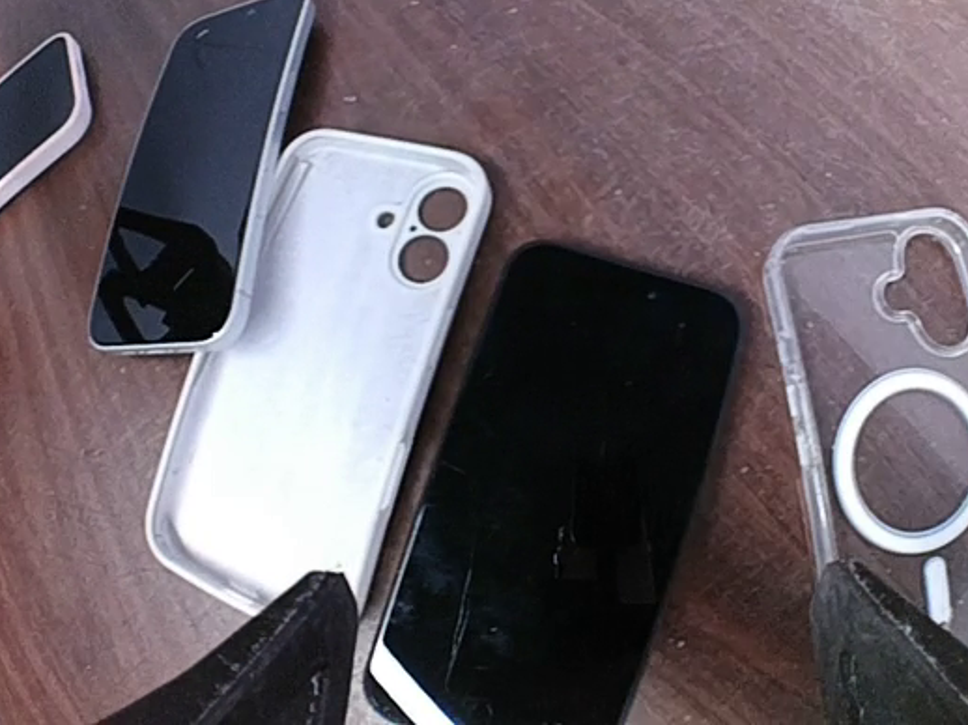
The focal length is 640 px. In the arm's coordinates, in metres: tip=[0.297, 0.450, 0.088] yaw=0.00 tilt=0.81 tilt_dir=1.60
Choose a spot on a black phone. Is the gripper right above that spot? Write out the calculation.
Black phone: at (569, 473)
Where the gripper would land: (588, 579)
Offset right in the picture ≈ -0.005 m
Offset up in the picture ≈ 0.028 m
Picture right, in the arm's axes = (cos(yaw), sin(yaw)) = (cos(0.00), sin(0.00)) = (1.000, 0.000)
Picture up, in the arm's axes = (-sin(yaw), cos(yaw)) = (0.000, 1.000)
Move = offset right * picture right + offset up * picture up = -0.005 * (1.000, 0.000) + 0.028 * (0.000, 1.000) = (-0.005, 0.028) m
Goal = tip + move = (0.297, 0.450) + (-0.005, 0.028) = (0.292, 0.478) m
Distance to move = sqrt((-0.005)^2 + 0.028^2) = 0.028 m
Lined up (within 0.02 m)? 0.028 >= 0.02, so no
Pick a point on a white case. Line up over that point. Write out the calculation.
White case: at (294, 425)
Where the gripper would land: (588, 579)
Offset right in the picture ≈ -0.086 m
Offset up in the picture ≈ 0.040 m
Picture right, in the arm's axes = (cos(yaw), sin(yaw)) = (cos(0.00), sin(0.00)) = (1.000, 0.000)
Picture up, in the arm's axes = (-sin(yaw), cos(yaw)) = (0.000, 1.000)
Move = offset right * picture right + offset up * picture up = -0.086 * (1.000, 0.000) + 0.040 * (0.000, 1.000) = (-0.086, 0.040) m
Goal = tip + move = (0.297, 0.450) + (-0.086, 0.040) = (0.211, 0.490) m
Distance to move = sqrt((-0.086)^2 + 0.040^2) = 0.095 m
Already lined up (within 0.02 m)? 0.095 >= 0.02, so no
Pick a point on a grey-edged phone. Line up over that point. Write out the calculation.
Grey-edged phone: at (32, 116)
Where the gripper would land: (588, 579)
Offset right in the picture ≈ -0.249 m
Offset up in the picture ≈ 0.164 m
Picture right, in the arm's axes = (cos(yaw), sin(yaw)) = (cos(0.00), sin(0.00)) = (1.000, 0.000)
Picture up, in the arm's axes = (-sin(yaw), cos(yaw)) = (0.000, 1.000)
Move = offset right * picture right + offset up * picture up = -0.249 * (1.000, 0.000) + 0.164 * (0.000, 1.000) = (-0.249, 0.164) m
Goal = tip + move = (0.297, 0.450) + (-0.249, 0.164) = (0.048, 0.614) m
Distance to move = sqrt((-0.249)^2 + 0.164^2) = 0.298 m
Already lined up (within 0.02 m)? 0.298 >= 0.02, so no
